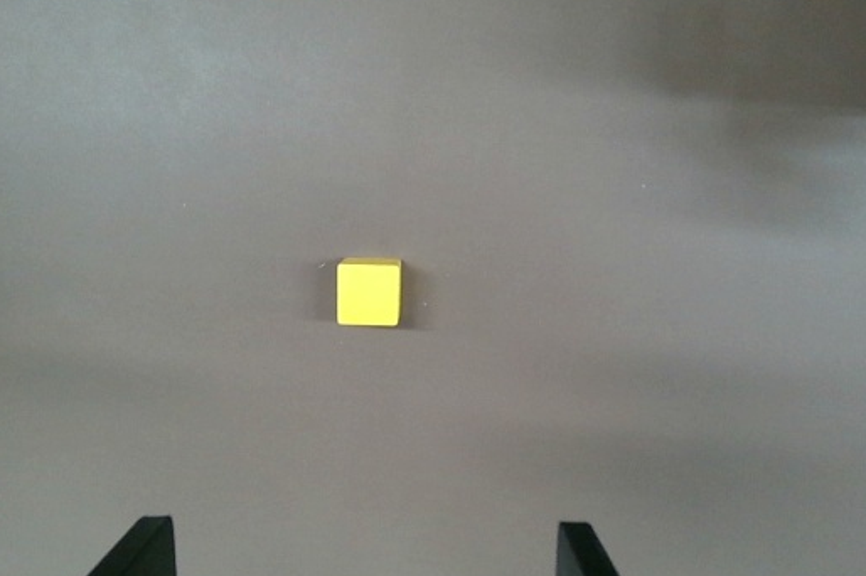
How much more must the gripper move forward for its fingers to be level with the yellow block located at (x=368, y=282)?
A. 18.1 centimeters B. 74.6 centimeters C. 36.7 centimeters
C
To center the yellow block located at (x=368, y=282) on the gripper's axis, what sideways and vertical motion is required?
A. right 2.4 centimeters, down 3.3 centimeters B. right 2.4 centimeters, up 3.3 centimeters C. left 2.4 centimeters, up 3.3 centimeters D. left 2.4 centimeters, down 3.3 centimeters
C
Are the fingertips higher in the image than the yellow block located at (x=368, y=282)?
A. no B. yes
A
